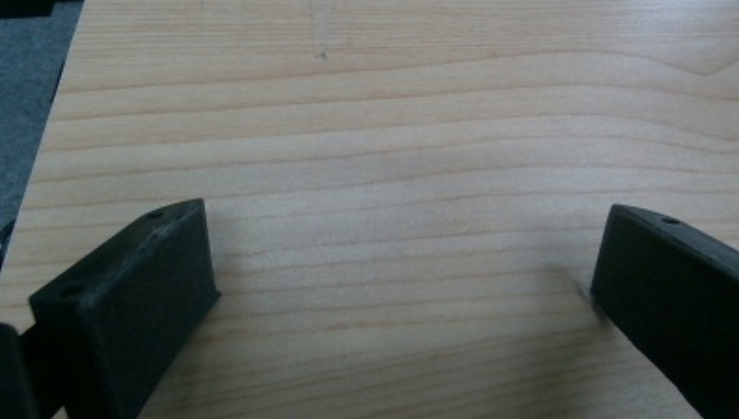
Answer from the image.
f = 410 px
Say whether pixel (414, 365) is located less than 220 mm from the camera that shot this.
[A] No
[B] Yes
B
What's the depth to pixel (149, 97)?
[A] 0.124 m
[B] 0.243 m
A
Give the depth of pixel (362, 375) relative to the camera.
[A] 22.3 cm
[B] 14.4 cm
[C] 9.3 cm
C
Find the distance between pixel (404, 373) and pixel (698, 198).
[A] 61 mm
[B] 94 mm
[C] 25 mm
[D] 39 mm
B
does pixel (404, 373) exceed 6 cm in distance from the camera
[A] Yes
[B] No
A
